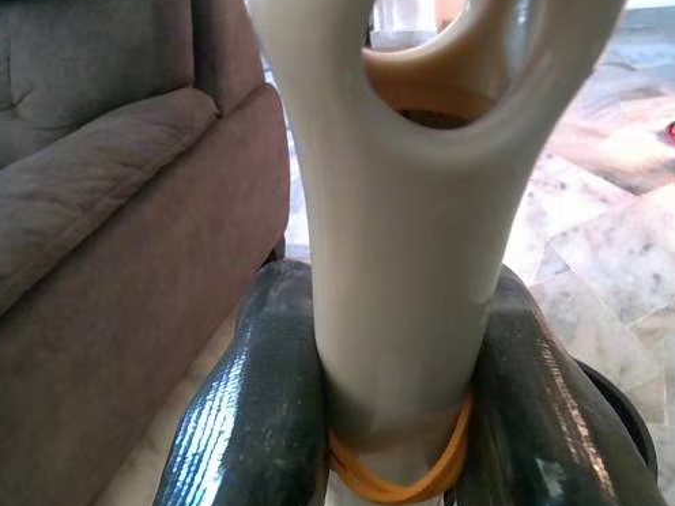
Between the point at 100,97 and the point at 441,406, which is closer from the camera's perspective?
the point at 441,406

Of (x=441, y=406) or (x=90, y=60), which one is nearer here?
(x=441, y=406)

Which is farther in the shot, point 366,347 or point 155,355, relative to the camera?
point 155,355

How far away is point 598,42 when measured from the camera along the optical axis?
0.077 meters

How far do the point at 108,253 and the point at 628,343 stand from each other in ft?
3.075

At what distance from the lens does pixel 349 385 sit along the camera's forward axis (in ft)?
0.217

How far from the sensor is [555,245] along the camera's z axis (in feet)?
4.340

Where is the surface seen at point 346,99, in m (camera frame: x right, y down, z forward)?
(0.001, -0.021, 0.074)

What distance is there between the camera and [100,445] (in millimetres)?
842

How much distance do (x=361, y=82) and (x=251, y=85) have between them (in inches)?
43.33

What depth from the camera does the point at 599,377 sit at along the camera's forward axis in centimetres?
69.6

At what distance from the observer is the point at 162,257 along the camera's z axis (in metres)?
0.898

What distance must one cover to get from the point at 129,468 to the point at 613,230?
1.180 metres

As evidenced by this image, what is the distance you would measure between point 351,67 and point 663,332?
3.869 ft

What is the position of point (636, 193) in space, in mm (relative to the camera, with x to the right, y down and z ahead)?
(784, -155, 1442)

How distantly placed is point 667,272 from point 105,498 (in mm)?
1200

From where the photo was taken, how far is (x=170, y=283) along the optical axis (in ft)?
3.028

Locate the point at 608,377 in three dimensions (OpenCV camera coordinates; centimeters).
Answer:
(49.2, 22.6, 99.7)

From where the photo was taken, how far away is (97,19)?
90.7 cm

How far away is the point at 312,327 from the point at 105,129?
0.903 meters

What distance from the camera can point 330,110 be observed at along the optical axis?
0.076 m
